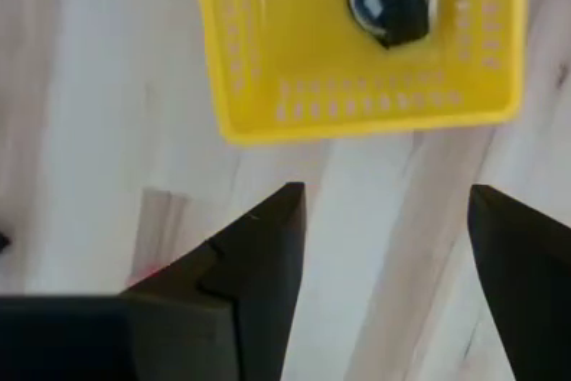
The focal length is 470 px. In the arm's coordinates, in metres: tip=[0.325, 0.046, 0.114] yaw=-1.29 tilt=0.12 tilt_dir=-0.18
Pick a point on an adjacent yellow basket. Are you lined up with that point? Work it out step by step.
Adjacent yellow basket: pixel (309, 82)
Spot straight below the gripper: (363, 132)
Error right in the picture ≈ -0.021 m
Error up in the picture ≈ 0.010 m
Picture right, in the arm's axes = (cos(yaw), sin(yaw)) = (cos(-1.29), sin(-1.29)) = (0.277, -0.961)
Picture up, in the arm's axes = (-sin(yaw), cos(yaw)) = (0.961, 0.277)
Move = error right * picture right + error up * picture up = -0.021 * (0.277, -0.961) + 0.010 * (0.961, 0.277) = (0.004, 0.023) m
Goal = tip + move = (0.325, 0.046) + (0.004, 0.023) = (0.329, 0.069) m
Length of the move = sqrt(0.004^2 + 0.023^2) = 0.023 m
Lined up (within 0.02 m)? 0.023 >= 0.02, so no
